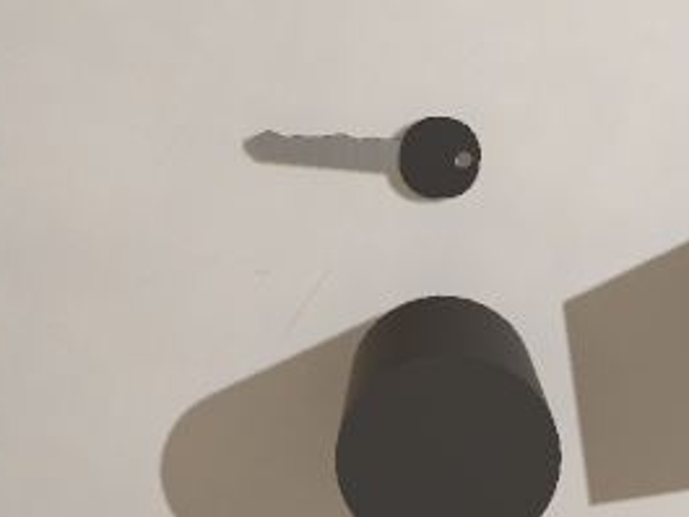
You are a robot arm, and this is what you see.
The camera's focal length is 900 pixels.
closer one (the key @ (404, 154), the cylinder @ (445, 432)) - the cylinder
the key @ (404, 154) to the cylinder @ (445, 432) dist - 64 mm
camera range to point (279, 157) - 207 mm
